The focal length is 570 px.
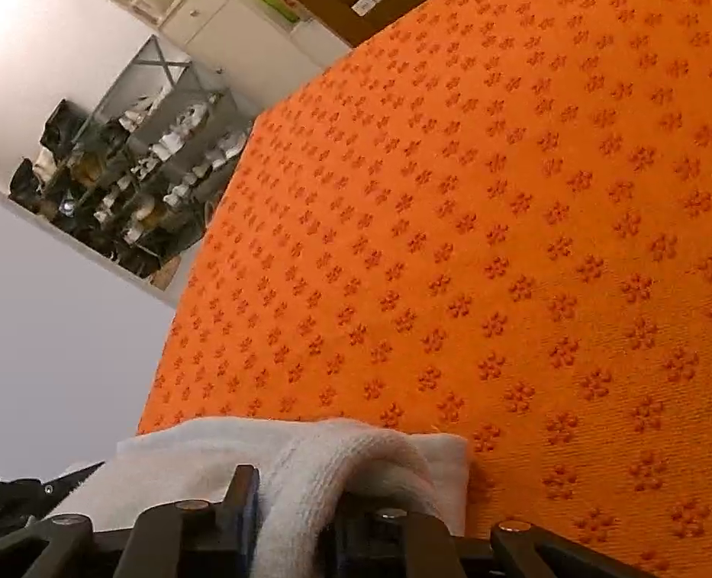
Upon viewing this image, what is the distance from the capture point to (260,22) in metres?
2.180

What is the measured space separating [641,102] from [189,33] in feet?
7.938

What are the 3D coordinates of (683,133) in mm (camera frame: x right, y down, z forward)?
(129, -63, 192)

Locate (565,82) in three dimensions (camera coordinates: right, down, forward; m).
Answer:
(0.105, -0.103, 0.257)

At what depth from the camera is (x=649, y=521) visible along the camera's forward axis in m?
0.136

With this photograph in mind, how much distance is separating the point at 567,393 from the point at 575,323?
0.026 m

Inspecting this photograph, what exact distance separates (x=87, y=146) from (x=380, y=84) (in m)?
2.744

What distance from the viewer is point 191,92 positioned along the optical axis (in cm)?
239.2

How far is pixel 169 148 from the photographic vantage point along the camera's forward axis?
2.562m

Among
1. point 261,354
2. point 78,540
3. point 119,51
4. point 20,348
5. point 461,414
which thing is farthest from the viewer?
point 119,51

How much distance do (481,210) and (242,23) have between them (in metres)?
2.278

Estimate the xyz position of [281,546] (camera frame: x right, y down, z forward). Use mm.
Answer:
(-13, 46, 95)

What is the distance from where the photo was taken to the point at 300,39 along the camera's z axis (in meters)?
2.227

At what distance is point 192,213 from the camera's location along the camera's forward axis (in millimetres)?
2970

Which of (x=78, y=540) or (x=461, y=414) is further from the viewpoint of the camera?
(x=461, y=414)

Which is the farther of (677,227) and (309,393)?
(309,393)

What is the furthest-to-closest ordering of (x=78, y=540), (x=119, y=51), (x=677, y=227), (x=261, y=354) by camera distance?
(x=119, y=51)
(x=261, y=354)
(x=677, y=227)
(x=78, y=540)

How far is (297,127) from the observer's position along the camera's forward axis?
18.64 inches

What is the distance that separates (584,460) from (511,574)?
98mm

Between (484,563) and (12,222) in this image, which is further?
(12,222)

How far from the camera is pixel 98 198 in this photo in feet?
9.646

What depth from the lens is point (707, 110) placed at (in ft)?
0.616

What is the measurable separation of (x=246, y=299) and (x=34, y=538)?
301mm
